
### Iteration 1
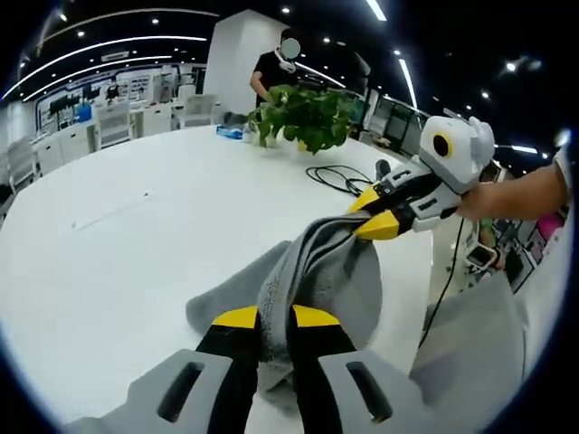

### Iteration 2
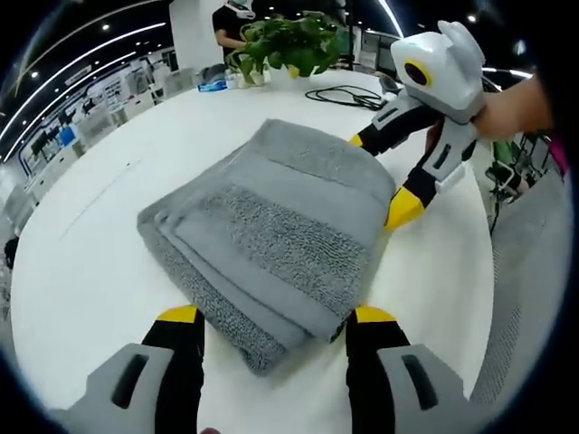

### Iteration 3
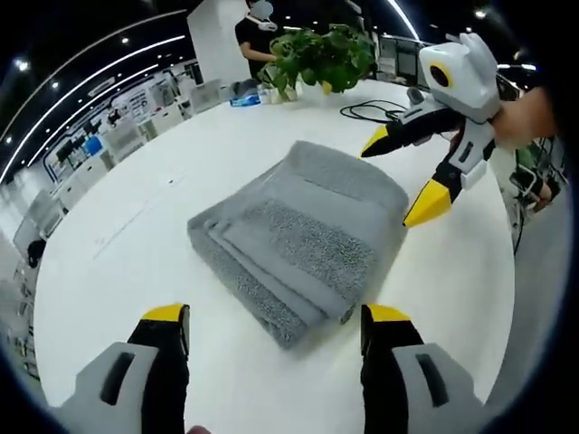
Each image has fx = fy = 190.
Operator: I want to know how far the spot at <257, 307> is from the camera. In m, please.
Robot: 0.135 m.
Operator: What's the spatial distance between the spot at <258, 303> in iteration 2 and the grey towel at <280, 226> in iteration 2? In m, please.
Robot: 0.055 m.
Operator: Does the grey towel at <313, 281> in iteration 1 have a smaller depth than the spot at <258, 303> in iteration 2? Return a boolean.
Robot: False
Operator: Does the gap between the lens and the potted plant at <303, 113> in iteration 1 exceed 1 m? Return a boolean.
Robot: False
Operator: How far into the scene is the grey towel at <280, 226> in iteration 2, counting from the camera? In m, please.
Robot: 0.136 m.
